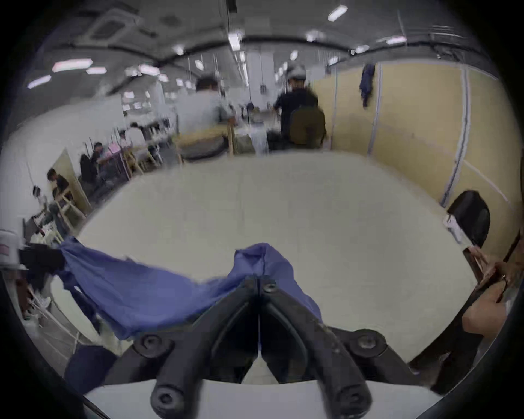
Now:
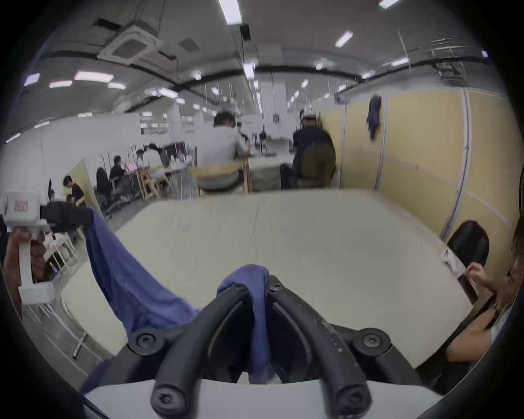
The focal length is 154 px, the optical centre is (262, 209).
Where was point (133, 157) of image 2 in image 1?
[116, 139]
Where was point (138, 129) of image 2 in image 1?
[120, 112]
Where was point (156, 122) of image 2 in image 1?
[139, 103]
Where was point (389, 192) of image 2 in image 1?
[382, 159]
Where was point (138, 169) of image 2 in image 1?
[121, 150]
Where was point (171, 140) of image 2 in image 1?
[154, 118]
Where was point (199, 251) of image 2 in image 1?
[178, 216]
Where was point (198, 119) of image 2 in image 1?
[182, 95]
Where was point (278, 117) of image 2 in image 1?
[266, 88]
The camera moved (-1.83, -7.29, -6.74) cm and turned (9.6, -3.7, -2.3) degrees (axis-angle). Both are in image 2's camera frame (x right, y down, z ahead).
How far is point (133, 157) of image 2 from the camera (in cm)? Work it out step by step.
Match in image 1: (116, 139)
Lens distortion: too large to triangulate
Depth by eye: about 388.4 cm
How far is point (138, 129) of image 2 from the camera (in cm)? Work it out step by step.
Match in image 1: (120, 112)
Lens distortion: too large to triangulate
Depth by eye: about 457.1 cm
